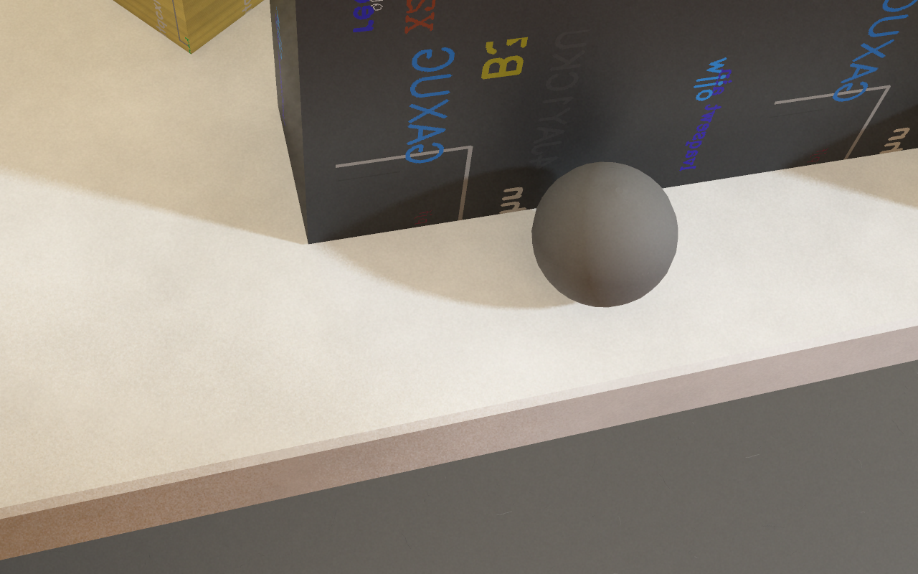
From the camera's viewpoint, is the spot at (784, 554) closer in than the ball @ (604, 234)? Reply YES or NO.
NO

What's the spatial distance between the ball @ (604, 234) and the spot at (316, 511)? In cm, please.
91

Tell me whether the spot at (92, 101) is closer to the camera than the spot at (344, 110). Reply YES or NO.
NO

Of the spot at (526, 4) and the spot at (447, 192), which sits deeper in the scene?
spot at (447, 192)

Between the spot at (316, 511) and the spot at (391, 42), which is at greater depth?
spot at (316, 511)

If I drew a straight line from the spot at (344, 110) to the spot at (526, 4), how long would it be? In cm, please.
5

